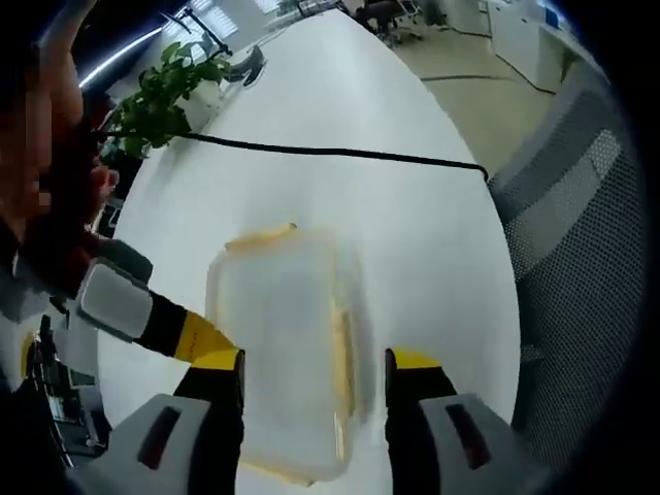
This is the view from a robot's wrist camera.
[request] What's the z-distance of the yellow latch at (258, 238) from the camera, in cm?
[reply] ~24.7 cm
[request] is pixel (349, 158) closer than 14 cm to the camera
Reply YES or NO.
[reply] NO
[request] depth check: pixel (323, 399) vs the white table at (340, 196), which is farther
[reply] the white table at (340, 196)
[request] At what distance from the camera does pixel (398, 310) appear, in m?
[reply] ~0.167 m
